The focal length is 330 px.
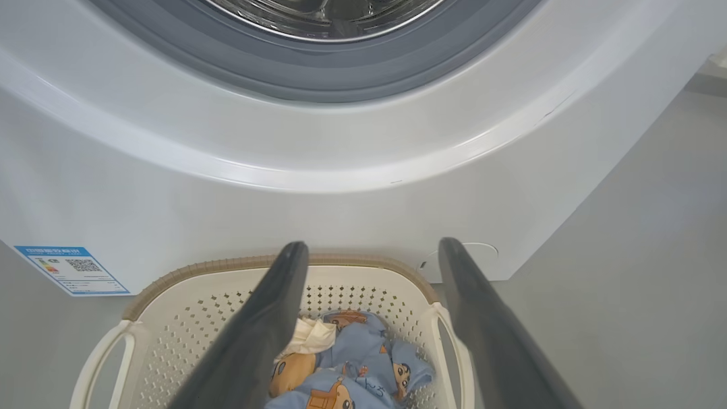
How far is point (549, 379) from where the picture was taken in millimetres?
62

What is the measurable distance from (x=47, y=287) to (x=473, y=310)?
0.550 meters

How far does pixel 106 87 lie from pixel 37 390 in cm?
35.4

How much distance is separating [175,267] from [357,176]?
0.733 ft

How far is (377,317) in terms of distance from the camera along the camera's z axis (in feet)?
1.357

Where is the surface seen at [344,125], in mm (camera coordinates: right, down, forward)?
(-15, -62, 265)

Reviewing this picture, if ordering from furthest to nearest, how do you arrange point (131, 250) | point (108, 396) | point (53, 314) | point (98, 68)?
point (53, 314) > point (131, 250) > point (108, 396) > point (98, 68)

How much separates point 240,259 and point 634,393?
0.517 m

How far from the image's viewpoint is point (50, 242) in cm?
31.8

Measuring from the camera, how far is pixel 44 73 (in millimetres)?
208

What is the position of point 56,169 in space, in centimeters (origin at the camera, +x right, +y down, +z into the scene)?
(-22.4, -2.6, 24.9)

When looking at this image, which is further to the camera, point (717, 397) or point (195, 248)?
point (717, 397)

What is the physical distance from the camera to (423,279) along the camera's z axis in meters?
0.340

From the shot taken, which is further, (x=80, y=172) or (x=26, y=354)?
(x=26, y=354)

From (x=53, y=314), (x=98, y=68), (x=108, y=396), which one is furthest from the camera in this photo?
(x=53, y=314)

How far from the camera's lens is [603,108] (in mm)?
247

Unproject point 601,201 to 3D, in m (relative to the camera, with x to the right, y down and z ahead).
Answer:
(0.484, -0.006, 0.658)

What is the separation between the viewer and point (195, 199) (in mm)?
287

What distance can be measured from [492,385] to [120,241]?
0.359 m

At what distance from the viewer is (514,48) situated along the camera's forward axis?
0.223 meters

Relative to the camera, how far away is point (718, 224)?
2.159ft

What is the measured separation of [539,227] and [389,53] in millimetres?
265

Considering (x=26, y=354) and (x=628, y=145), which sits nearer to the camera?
(x=628, y=145)
